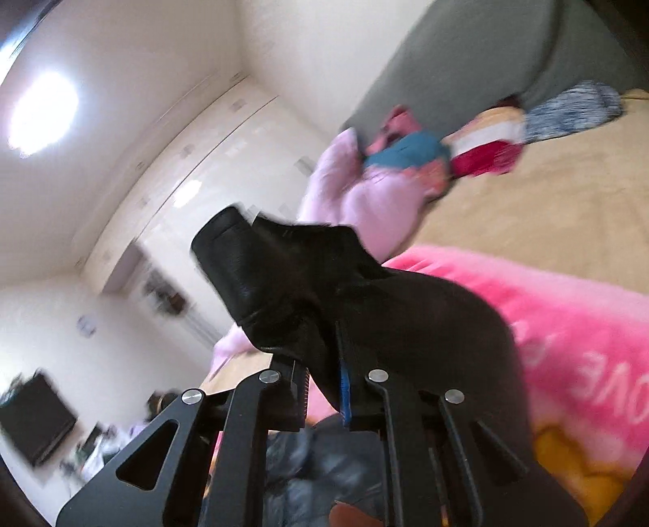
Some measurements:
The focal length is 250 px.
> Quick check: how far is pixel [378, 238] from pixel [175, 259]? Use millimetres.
2529 mm
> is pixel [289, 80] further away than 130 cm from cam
Yes
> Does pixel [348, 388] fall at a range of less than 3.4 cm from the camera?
No
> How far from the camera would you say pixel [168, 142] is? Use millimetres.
2317 mm
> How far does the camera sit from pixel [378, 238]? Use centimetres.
75.8 cm
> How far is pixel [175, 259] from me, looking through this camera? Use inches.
97.9 in
